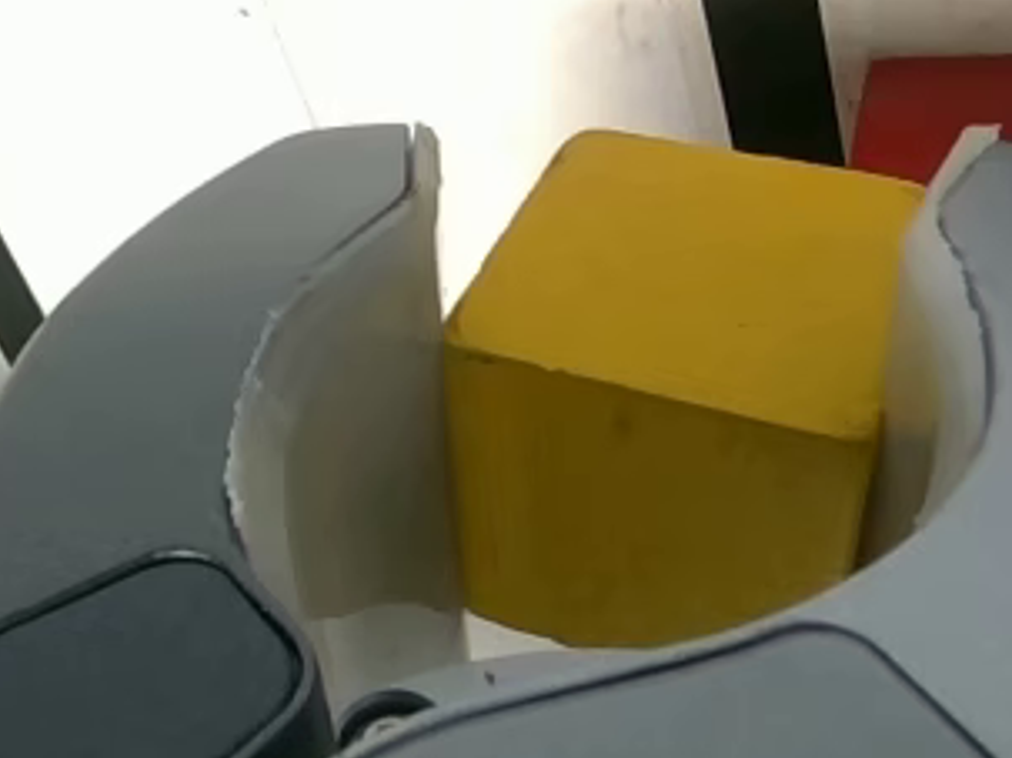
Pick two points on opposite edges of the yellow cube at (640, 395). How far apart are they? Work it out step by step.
Physical span ~ 3.7 cm
Opposite edges: (446, 365), (878, 432)
Span in pixels = sqrt((878 - 446)**2 + (432 - 365)**2) = 437 px
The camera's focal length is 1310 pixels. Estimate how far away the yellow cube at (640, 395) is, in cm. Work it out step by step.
Distance from the camera = focal length * physical span / span in pixels = 1310 * 3.7 / 437 = 11.1 cm
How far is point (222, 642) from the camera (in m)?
0.07
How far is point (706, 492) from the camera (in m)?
0.11
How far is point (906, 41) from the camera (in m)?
0.20
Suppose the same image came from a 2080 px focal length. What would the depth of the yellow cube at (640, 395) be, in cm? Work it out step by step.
Distance from the camera = focal length * physical span / span in pixels = 2080 * 3.7 / 437 = 17.6 cm
